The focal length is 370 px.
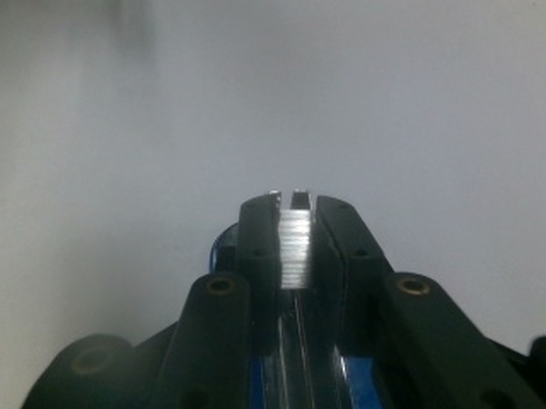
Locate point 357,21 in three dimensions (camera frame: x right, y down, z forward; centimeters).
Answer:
(5.3, -11.6, 23.5)

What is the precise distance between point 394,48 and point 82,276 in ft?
0.68

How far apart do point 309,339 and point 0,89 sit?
0.22m

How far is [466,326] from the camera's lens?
5.8 cm

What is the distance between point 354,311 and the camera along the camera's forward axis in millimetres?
74

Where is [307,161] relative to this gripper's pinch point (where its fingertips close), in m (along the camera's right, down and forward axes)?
(0.012, -0.027, 0.065)

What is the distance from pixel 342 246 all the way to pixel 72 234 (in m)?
0.13

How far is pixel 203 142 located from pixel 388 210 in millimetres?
92

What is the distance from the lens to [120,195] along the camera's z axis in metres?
0.17

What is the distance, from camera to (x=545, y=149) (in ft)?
0.60

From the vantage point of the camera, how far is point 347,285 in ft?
0.24

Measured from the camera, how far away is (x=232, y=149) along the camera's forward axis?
0.18 m

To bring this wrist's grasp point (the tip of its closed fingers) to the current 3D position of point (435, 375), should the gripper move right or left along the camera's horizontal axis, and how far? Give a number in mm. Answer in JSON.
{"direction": "right", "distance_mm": 17}

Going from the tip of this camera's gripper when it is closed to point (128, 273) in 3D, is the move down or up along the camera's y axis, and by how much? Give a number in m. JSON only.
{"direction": "down", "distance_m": 0.021}

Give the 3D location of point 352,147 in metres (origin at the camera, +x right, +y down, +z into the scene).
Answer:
(0.038, -0.028, 0.182)

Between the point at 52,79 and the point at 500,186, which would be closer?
the point at 500,186

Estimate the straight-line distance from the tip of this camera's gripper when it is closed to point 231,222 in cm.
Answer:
5.2

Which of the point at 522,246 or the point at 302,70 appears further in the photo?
the point at 302,70

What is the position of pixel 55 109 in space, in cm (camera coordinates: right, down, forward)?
(-11.5, -5.0, 19.1)

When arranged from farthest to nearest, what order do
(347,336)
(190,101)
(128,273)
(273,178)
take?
(190,101), (273,178), (128,273), (347,336)

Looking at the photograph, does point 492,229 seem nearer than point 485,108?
Yes

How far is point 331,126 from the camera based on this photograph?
18.9cm

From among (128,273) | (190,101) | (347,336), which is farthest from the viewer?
(190,101)

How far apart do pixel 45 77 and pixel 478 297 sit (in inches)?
9.49

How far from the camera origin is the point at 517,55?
22.1cm

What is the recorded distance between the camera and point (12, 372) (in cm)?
12.6

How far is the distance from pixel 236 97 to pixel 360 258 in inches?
5.77
